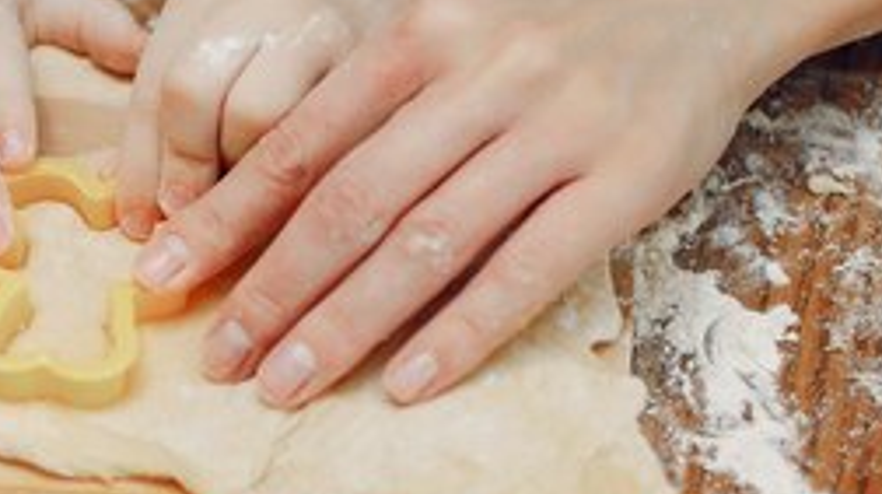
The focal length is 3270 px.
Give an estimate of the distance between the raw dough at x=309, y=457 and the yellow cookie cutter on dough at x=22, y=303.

The yellow cookie cutter on dough at x=22, y=303 lies at a distance from the raw dough at x=309, y=457 of about 9.8 cm.

